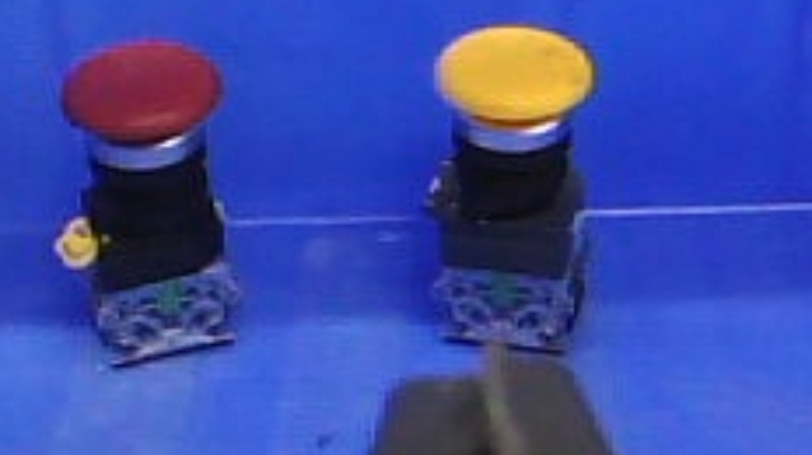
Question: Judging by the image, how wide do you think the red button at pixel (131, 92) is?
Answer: Approximately 3.5 cm.

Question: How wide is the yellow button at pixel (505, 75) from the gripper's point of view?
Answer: Roughly 3.6 cm.

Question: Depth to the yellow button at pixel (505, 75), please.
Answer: About 39.4 cm from the camera.

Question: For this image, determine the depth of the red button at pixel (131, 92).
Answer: Roughly 39.5 cm.

